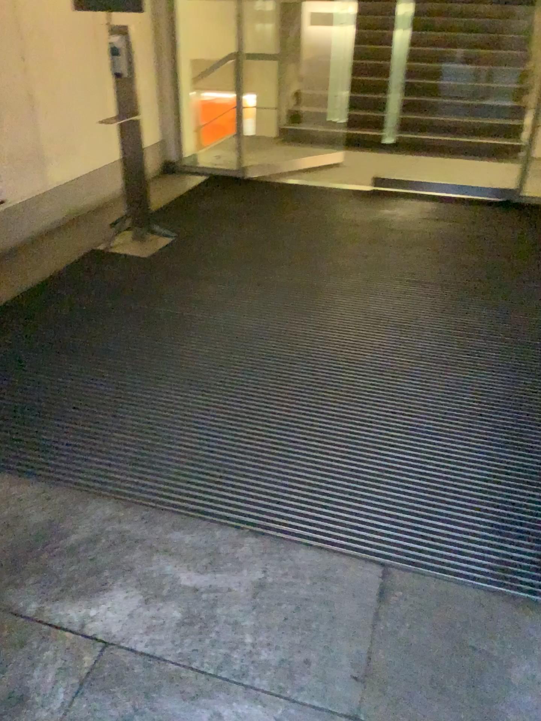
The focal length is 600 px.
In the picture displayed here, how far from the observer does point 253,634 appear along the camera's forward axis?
1617 millimetres

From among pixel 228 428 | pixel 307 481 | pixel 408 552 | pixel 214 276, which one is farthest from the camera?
pixel 214 276

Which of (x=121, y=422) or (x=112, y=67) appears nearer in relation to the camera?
(x=121, y=422)

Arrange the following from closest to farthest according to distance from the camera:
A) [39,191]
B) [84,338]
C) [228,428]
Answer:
1. [228,428]
2. [84,338]
3. [39,191]

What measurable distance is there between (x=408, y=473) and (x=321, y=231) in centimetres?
265

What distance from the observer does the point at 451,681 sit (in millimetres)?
1512

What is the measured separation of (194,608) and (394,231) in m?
3.46

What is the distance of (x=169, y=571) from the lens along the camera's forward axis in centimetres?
179

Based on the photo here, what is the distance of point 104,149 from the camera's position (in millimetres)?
4730

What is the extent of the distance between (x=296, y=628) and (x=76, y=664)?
579mm

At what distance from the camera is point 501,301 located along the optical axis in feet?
11.4

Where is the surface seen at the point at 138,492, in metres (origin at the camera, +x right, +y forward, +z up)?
(-0.45, 2.07, -0.49)

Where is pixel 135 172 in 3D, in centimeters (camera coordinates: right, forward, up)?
(-92, 411, 124)

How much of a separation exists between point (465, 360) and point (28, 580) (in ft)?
6.91

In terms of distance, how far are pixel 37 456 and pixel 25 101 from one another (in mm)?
2661

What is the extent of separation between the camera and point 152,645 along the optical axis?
158 centimetres

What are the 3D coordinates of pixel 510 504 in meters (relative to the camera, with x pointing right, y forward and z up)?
(0.83, 2.06, -0.52)

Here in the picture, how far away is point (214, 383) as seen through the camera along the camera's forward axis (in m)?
2.70

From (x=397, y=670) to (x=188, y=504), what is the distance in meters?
0.84

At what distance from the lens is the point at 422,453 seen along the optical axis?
2.30 metres

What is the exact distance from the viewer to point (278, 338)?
3066 mm

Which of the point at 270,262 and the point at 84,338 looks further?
the point at 270,262

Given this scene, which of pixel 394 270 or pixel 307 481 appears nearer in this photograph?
pixel 307 481
